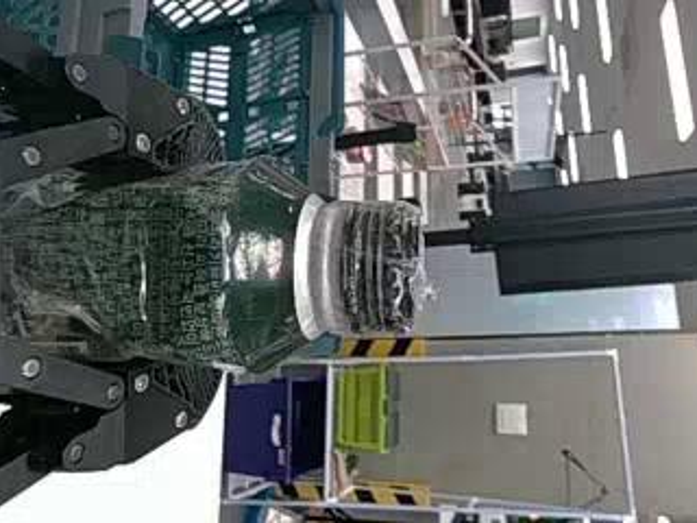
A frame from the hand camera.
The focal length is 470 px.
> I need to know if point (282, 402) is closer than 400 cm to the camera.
yes
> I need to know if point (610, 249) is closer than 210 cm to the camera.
yes
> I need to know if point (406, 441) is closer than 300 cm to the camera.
yes
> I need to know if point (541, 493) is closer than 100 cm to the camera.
no
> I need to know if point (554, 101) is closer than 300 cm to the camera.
yes
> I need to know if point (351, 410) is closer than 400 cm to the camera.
yes
